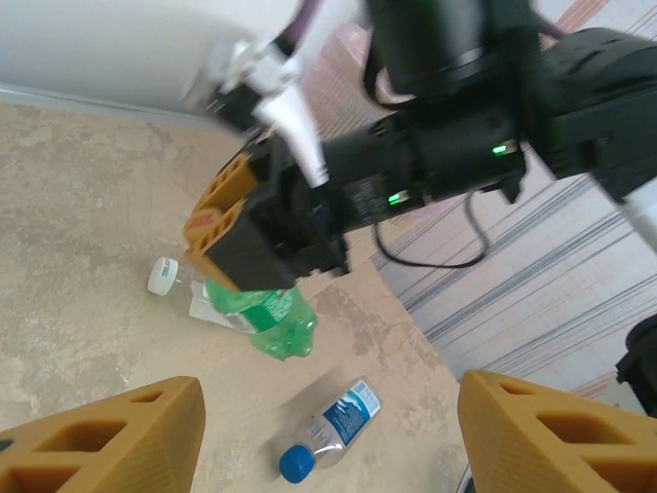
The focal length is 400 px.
**How much distance separates the camera from the surface at <227, 182>? Answer in cm. Roughly is fine. Leave out the unit.**
25

**How much distance separates the camera from the surface at <619, 308>? Answer in cm. Roughly is fine. Leave out the unit.**
66

**How much distance separates the camera from the surface at <554, 190>? Answer in cm. Roughly is fine. Leave out the unit.**
70

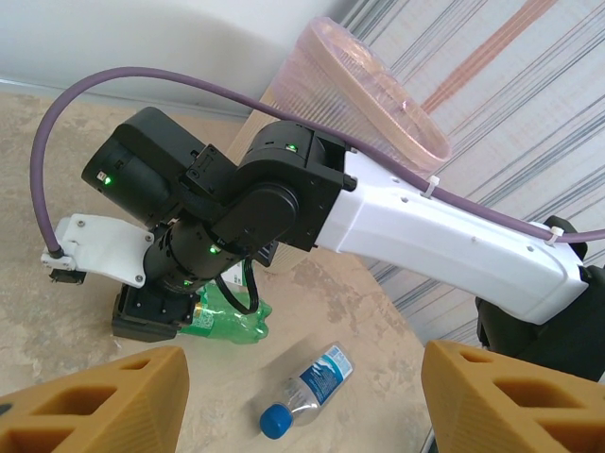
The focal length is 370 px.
**How much distance separates the camera from the surface at <178, 406>? Answer in cm. Roughly is fine. Leave out the unit.**
9

**How much distance separates the camera from the surface at <422, 208>? Answer in cm. Roughly is fine. Leave out the unit.**
24

**How much distance separates the camera from the surface at <453, 377>? Answer in cm. Roughly is fine. Leave out the unit.**
8

